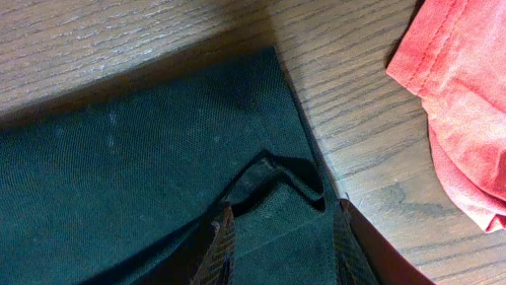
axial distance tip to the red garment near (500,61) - 9 centimetres.
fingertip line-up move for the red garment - Right by 11 centimetres / up by 2 centimetres.
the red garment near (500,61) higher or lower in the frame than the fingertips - Higher.
